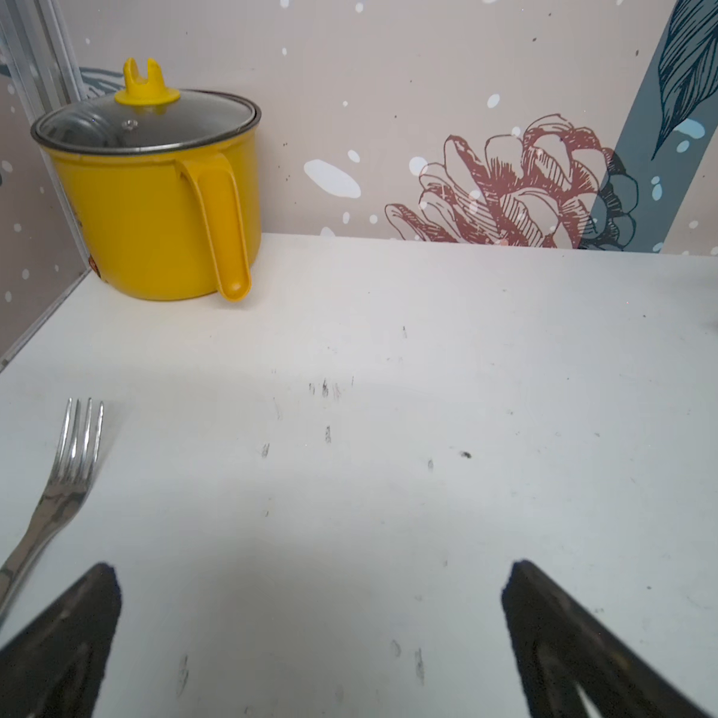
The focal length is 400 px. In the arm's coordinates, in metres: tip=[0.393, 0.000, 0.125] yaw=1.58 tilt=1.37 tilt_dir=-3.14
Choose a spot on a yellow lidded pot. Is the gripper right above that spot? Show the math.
Yellow lidded pot: pixel (155, 206)
Where the gripper would land: (309, 705)
Error right in the picture ~ -0.107 m
Error up in the picture ~ 0.238 m
Picture right, in the arm's axes = (cos(yaw), sin(yaw)) = (cos(1.58), sin(1.58)) = (-0.009, 1.000)
Picture up, in the arm's axes = (-sin(yaw), cos(yaw)) = (-1.000, -0.009)
Move = error right * picture right + error up * picture up = -0.107 * (-0.009, 1.000) + 0.238 * (-1.000, -0.009) = (-0.237, -0.109) m
New position = tip + move = (0.393, 0.000) + (-0.237, -0.109) = (0.156, -0.109) m
Distance to move = sqrt((-0.237)**2 + (-0.109)**2) = 0.261 m
Lined up (within 0.02 m)? 0.261 >= 0.02, so no
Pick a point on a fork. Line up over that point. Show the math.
Fork: pixel (68, 472)
Where the gripper would land: (309, 705)
Error right in the picture ~ -0.136 m
Error up in the picture ~ 0.096 m
Picture right, in the arm's axes = (cos(yaw), sin(yaw)) = (cos(1.58), sin(1.58)) = (-0.009, 1.000)
Picture up, in the arm's axes = (-sin(yaw), cos(yaw)) = (-1.000, -0.009)
Move = error right * picture right + error up * picture up = -0.136 * (-0.009, 1.000) + 0.096 * (-1.000, -0.009) = (-0.095, -0.137) m
New position = tip + move = (0.393, 0.000) + (-0.095, -0.137) = (0.298, -0.137) m
Distance to move = sqrt((-0.095)**2 + (-0.137)**2) = 0.167 m
Already lined up (within 0.02 m)? 0.167 >= 0.02, so no
